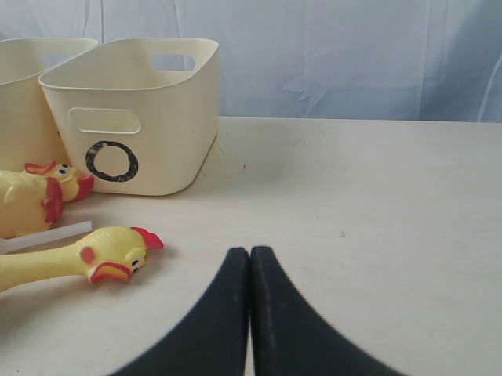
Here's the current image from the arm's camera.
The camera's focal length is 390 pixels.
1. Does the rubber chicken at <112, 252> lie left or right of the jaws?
left
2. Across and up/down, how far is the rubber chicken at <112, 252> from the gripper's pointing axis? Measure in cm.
12.1 cm to the left, 11.9 cm down
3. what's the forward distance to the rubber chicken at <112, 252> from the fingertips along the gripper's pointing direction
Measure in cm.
roughly 20.3 cm
